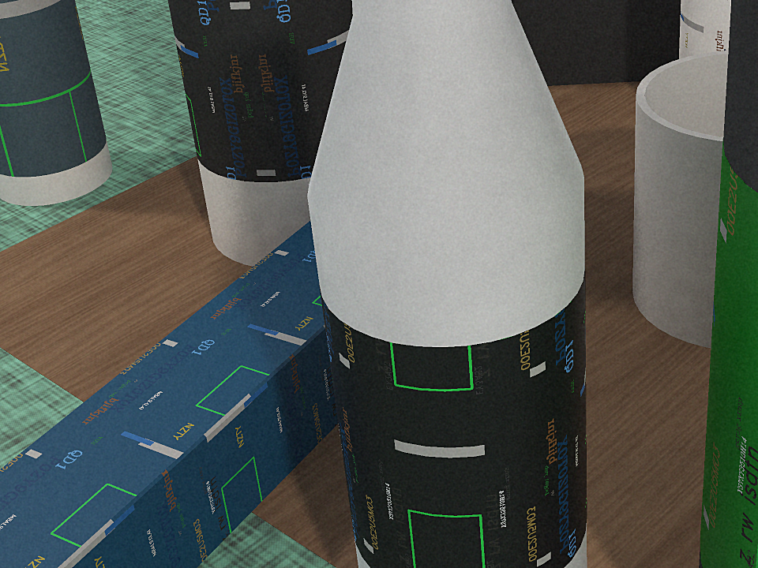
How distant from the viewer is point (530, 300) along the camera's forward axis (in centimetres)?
26.5

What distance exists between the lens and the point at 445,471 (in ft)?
0.932

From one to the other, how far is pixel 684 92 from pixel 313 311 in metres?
0.162

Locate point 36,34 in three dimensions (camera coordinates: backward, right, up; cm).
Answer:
(-55.0, -14.7, 10.7)

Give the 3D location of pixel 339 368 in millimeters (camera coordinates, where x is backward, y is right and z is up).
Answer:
(-288, -9, -19)

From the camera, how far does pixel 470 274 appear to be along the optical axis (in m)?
0.257

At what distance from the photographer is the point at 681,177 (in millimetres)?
422

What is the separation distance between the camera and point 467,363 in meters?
0.268

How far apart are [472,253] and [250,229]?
10.66 inches

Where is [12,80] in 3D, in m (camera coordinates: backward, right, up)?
(-0.556, -0.159, 0.088)

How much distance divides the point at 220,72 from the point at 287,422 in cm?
14.7

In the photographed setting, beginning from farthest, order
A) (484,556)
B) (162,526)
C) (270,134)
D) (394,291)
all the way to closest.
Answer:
(270,134) → (162,526) → (484,556) → (394,291)

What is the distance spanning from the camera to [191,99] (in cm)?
50.2

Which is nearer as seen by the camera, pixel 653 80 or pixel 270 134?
pixel 653 80

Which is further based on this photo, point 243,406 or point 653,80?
point 653,80

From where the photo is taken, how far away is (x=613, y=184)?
556mm

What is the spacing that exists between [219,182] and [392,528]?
0.242 meters

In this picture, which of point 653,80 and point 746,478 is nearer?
point 746,478

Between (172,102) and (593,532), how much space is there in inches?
15.12

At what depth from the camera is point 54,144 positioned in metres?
0.576

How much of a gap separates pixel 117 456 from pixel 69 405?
0.099 m

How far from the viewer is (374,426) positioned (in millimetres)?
286

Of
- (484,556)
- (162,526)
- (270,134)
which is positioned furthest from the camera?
(270,134)
